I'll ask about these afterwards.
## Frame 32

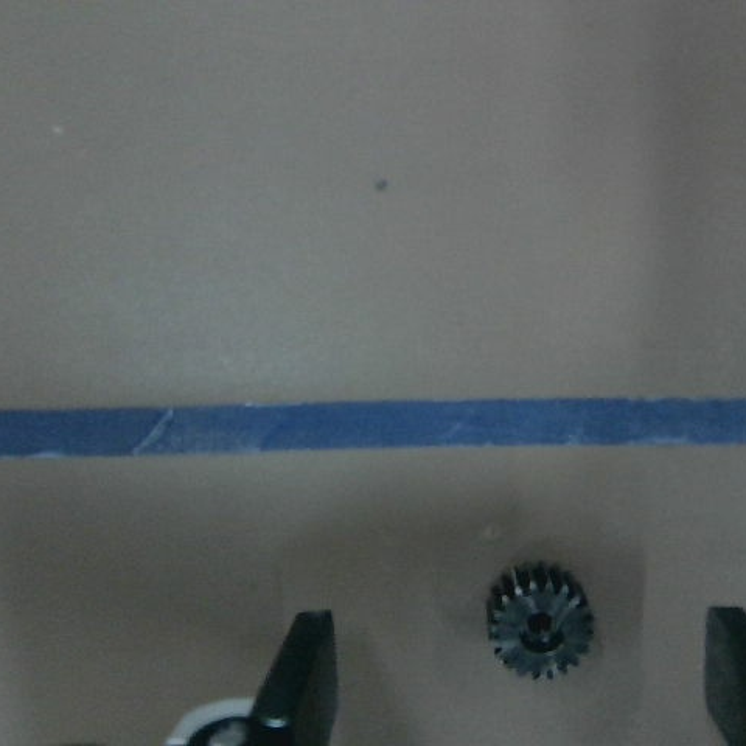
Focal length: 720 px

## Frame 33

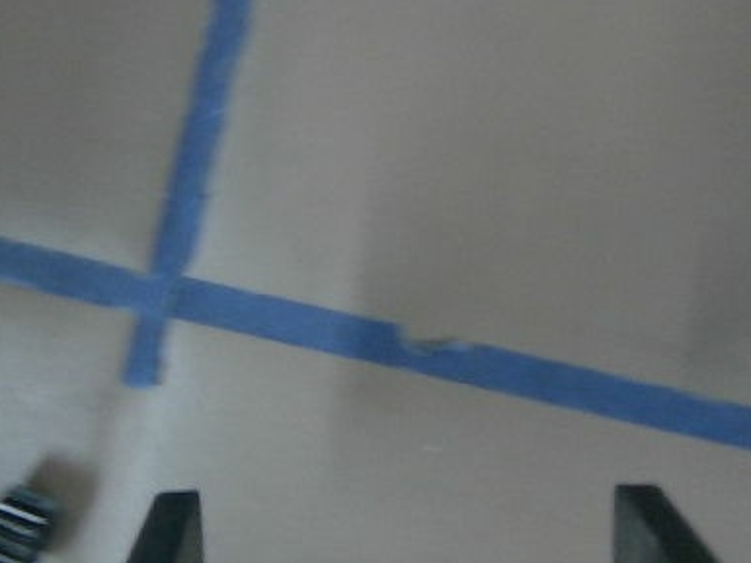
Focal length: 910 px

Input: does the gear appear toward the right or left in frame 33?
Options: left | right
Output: left
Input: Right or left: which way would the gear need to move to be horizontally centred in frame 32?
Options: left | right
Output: left
